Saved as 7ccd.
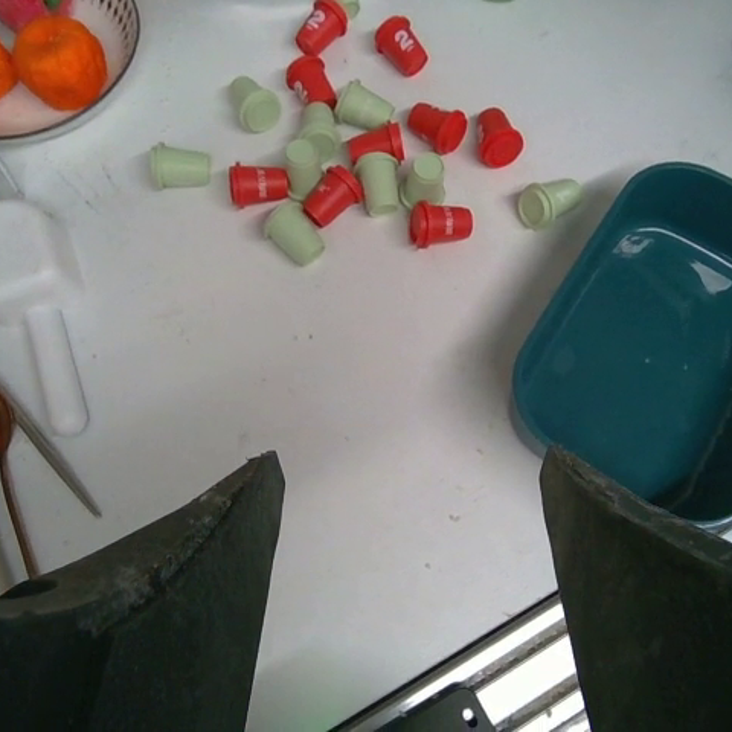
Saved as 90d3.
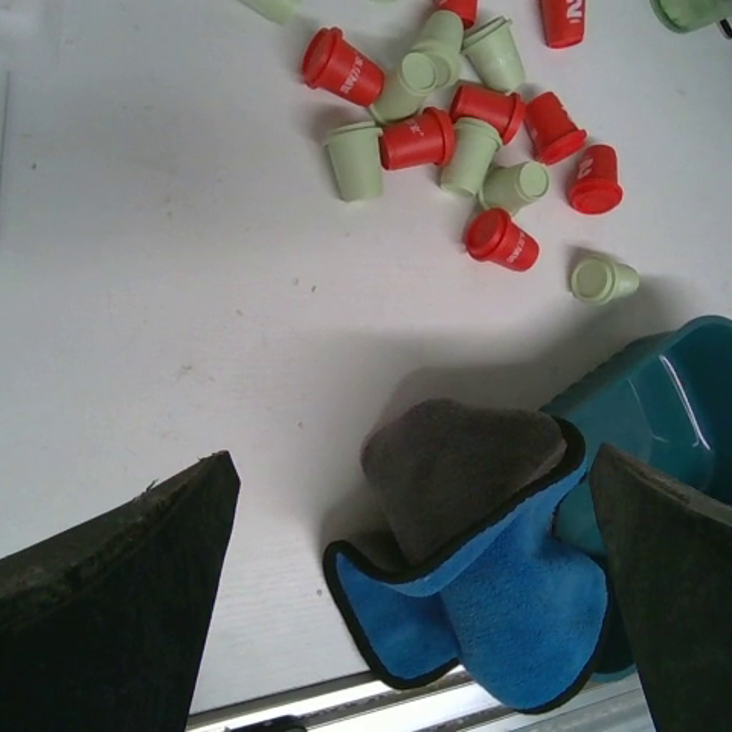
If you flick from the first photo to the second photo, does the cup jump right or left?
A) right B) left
B
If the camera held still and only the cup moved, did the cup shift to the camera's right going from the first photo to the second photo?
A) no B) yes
A
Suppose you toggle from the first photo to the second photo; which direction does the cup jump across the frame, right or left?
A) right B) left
B
